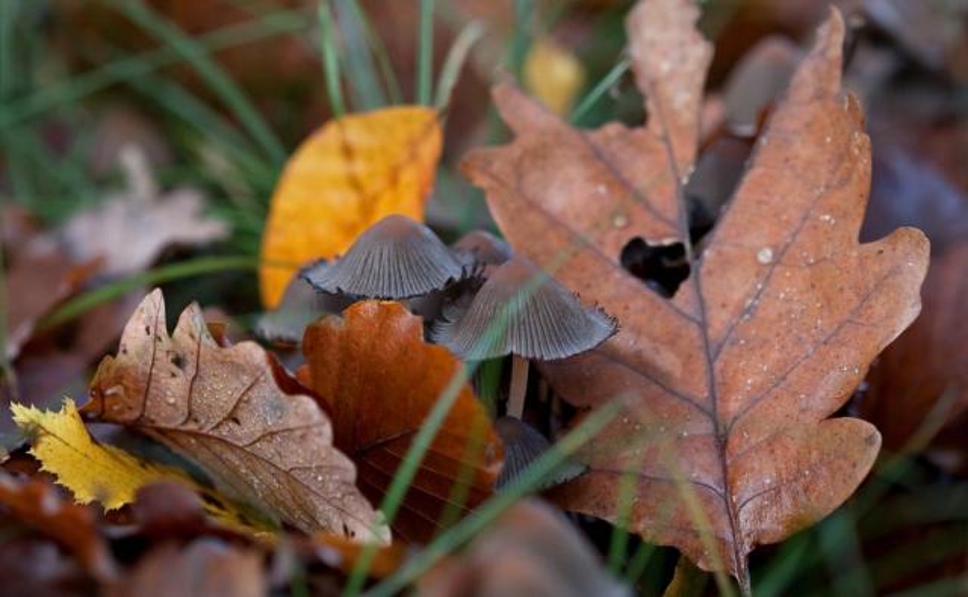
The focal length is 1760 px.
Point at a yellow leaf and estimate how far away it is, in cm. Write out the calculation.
Location: (111, 466)
Opposite edges: (14, 417), (268, 535)
Size in the image = sqrt((268 - 14)^2 + (535 - 417)^2) = 280 px
Actual size: about 4.2 cm
Depth = focal length * actual size / size in the image = 1760 * 4.2 / 280 = 26.4 cm
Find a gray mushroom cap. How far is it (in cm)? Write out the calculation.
Location: (524, 318)
Opposite edges: (434, 325), (610, 318)
Size in the image = sqrt((610 - 434)^2 + (325 - 318)^2) = 176 px
Actual size: about 2.7 cm
Depth = focal length * actual size / size in the image = 1760 * 2.7 / 176 = 27.0 cm
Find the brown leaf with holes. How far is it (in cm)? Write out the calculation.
Location: (232, 420)
Opposite edges: (123, 342), (383, 529)
Size in the image = sqrt((383 - 123)^2 + (529 - 342)^2) = 320 px
Actual size: about 4.8 cm
Depth = focal length * actual size / size in the image = 1760 * 4.8 / 320 = 26.4 cm
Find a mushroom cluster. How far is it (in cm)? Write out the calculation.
Location: (454, 306)
Opposite edges: (306, 266), (596, 345)
Size in the image = sqrt((596 - 306)^2 + (345 - 266)^2) = 301 px
Actual size: about 4.7 cm
Depth = focal length * actual size / size in the image = 1760 * 4.7 / 301 = 27.5 cm
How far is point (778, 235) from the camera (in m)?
0.295
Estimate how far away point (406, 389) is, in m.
0.261
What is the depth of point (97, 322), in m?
0.364
